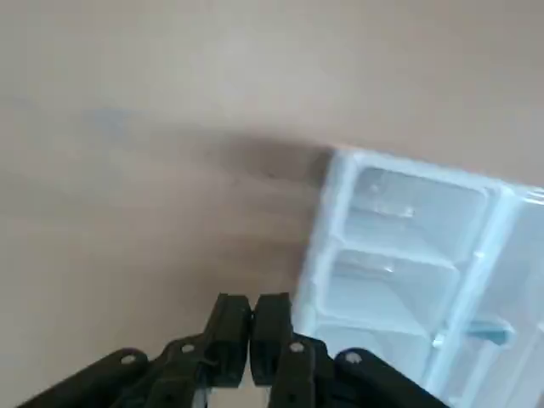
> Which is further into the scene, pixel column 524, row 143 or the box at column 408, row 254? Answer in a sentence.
Pixel column 524, row 143 is the more distant one.
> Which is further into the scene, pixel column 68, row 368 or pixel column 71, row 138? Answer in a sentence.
Pixel column 68, row 368 is the more distant one.
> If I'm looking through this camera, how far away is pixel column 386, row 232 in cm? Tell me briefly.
Roughly 27.1 cm.
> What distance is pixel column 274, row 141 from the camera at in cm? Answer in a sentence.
It's 29.0 cm away.
